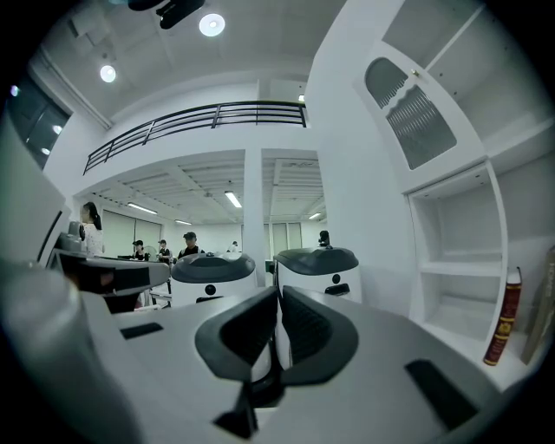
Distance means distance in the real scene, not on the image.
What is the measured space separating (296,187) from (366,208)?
2.824 meters

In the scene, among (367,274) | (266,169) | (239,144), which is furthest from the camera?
(266,169)

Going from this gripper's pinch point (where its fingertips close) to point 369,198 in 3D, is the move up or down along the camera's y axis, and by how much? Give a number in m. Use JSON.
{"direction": "up", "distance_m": 0.224}

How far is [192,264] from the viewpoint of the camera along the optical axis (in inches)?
23.44

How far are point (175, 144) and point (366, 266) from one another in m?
2.896

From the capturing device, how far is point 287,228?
601.0 cm

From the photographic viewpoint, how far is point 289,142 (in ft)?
5.659

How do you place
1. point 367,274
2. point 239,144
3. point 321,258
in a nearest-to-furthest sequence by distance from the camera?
point 321,258 → point 367,274 → point 239,144

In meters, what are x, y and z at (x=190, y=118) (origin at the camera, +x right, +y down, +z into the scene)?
(-1.781, -2.064, 1.913)

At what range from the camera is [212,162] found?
2.268 m

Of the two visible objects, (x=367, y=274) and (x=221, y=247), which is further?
(x=221, y=247)

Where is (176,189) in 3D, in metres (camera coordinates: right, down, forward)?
(-2.776, -0.864, 2.953)

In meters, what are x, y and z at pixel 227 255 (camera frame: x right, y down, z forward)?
(-0.311, 0.203, 0.742)

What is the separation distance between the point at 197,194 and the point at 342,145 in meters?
3.662

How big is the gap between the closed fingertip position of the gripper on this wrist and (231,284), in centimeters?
64.1

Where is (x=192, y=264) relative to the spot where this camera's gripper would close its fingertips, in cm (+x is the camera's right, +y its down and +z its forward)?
(-44.7, 17.1, 49.1)

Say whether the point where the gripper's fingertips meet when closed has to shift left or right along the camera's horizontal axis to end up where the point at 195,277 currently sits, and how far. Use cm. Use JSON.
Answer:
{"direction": "left", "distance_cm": 42.0}

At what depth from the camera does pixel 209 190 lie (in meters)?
3.368

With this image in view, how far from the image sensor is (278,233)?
19.674ft

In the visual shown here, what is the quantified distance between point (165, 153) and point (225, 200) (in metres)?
2.623

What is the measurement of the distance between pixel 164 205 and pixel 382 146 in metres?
5.750

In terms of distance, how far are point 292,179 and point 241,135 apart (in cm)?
174.0

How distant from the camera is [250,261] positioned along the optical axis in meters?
0.805

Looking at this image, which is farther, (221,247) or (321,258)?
(221,247)

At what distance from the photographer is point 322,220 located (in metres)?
6.070

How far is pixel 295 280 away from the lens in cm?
69.5

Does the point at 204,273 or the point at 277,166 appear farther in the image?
the point at 277,166
